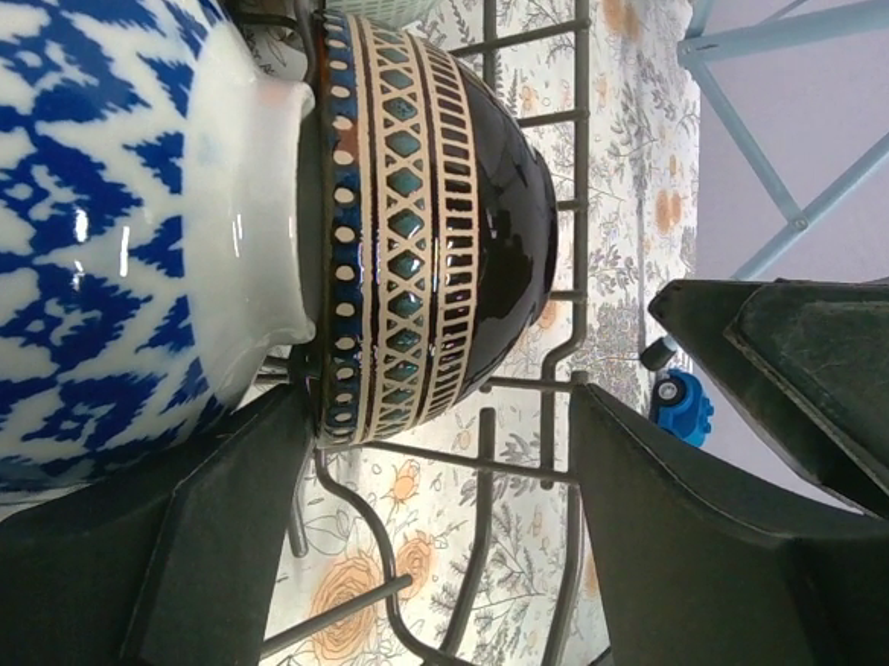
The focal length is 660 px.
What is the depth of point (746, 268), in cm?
47.1
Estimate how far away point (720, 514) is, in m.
0.074
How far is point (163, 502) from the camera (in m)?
0.079
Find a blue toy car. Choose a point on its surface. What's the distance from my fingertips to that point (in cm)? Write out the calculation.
Where the fingertips would meet: pixel (438, 391), depth ≈ 14.9 cm
Blue toy car: pixel (679, 403), depth ≈ 54.0 cm
Forward = object depth − fingertip depth = 54.0 − 14.9 = 39.1 cm
Right of the fingertips ≈ 19.4 cm
Down from the fingertips ≈ 6.0 cm
Total distance = √(forward² + right² + down²) = √(39.1² + 19.4² + 6.0²) = 44.1 cm
